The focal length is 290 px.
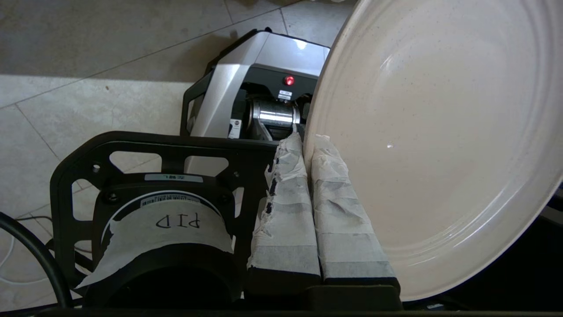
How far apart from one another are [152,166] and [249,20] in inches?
25.12

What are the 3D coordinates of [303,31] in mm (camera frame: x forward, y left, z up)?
(1085, -82, 497)

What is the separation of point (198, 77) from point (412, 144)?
1000 millimetres

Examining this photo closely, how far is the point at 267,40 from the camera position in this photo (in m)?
0.806

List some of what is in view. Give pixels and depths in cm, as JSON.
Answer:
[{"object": "plate", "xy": [435, 132], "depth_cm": 13.7}]

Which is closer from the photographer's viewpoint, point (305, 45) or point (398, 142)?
point (398, 142)

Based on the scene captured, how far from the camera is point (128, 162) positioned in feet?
3.421

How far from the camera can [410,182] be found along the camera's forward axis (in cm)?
14.3

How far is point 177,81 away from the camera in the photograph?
1002mm

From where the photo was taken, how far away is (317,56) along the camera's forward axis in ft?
2.869

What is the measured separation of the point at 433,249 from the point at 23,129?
1179 millimetres

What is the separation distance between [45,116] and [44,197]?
0.294 m

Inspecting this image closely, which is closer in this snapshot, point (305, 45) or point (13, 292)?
point (305, 45)

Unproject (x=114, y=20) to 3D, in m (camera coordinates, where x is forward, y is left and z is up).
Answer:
(0.874, 0.517, 0.439)

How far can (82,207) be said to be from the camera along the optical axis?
104.6cm

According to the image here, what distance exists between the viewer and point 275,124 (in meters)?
0.938

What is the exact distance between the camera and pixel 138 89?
0.969 meters

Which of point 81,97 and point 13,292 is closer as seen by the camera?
point 81,97
